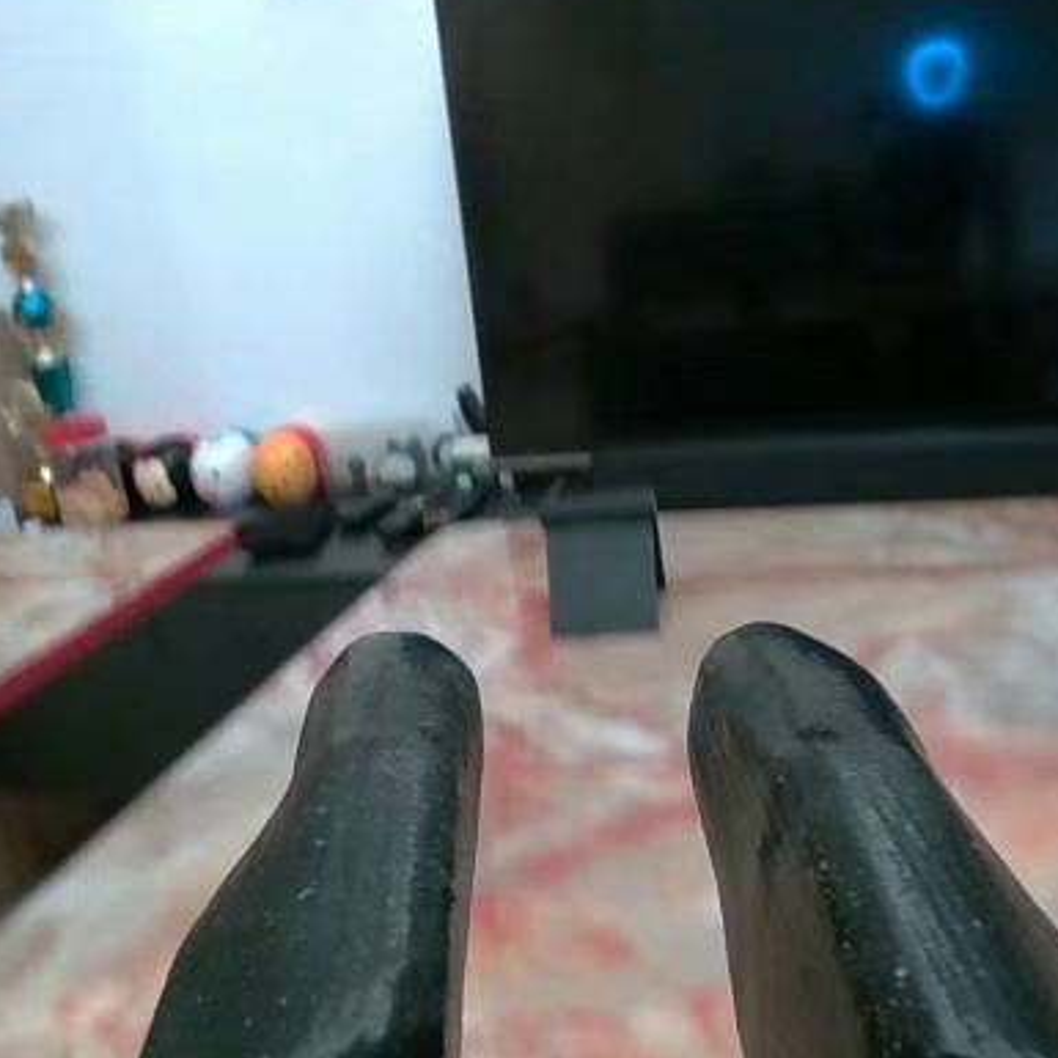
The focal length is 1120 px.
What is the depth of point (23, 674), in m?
0.756
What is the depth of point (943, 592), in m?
0.646
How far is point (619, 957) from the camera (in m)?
0.385
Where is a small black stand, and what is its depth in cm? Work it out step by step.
Location: (603, 559)
Endpoints: (548, 569), (660, 558)
Span in the image = sqrt((660 - 548)**2 + (569 - 558)**2) = 113 px
True span ~ 6.6 cm
Distance from the camera = focal length * true span / span in the image = 1120 * 6.6 / 113 = 65.4 cm
